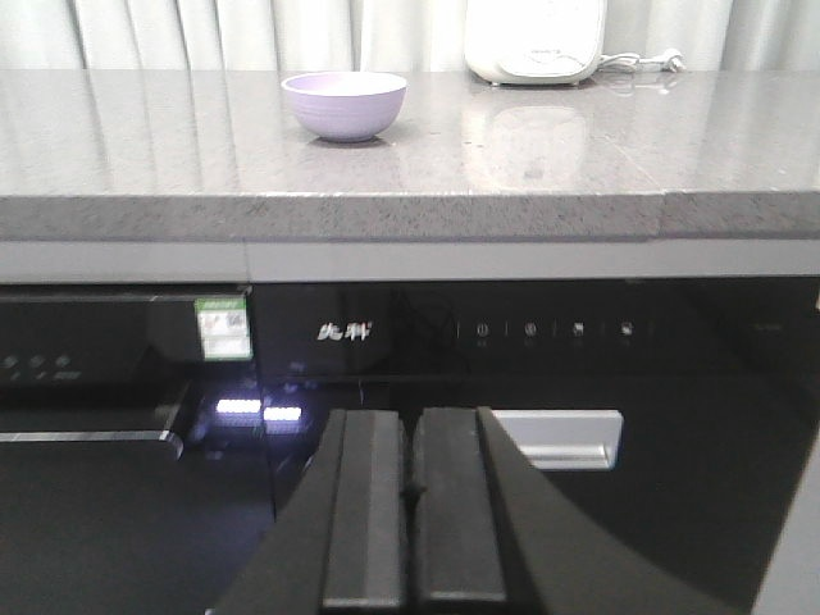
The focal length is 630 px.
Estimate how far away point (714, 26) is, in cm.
109.2
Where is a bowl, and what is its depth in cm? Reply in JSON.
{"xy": [346, 108], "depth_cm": 64.2}
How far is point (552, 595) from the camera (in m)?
0.066
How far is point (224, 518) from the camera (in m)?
0.717
